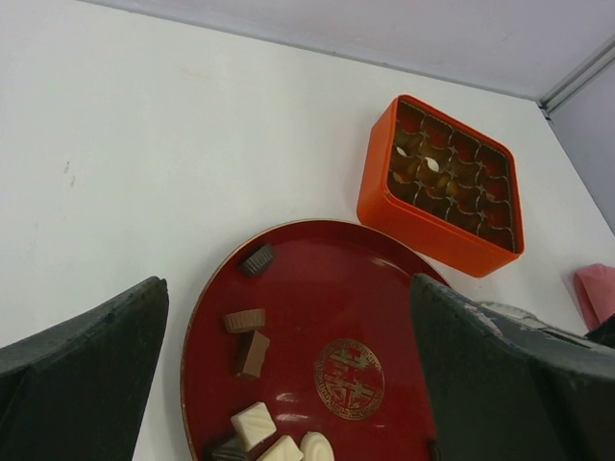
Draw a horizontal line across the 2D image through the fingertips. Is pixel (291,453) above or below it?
below
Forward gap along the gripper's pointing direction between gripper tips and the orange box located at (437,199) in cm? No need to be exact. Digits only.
25
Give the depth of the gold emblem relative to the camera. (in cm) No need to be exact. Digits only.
37
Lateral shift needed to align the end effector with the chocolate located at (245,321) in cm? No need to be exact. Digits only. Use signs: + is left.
4
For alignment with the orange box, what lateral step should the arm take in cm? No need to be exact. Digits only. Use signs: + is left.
-17
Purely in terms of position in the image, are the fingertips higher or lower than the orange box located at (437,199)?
lower
